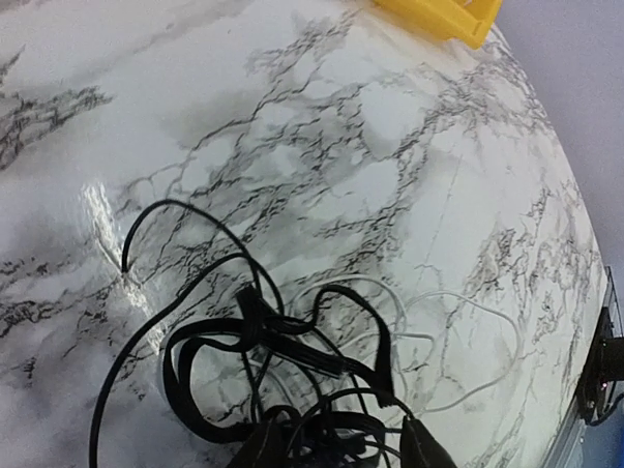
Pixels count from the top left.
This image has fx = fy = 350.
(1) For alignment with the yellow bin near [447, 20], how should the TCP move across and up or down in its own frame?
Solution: Shift 92 mm to the right and 169 mm up.
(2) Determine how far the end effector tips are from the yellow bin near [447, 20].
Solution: Around 309 mm to the yellow bin near [447, 20].
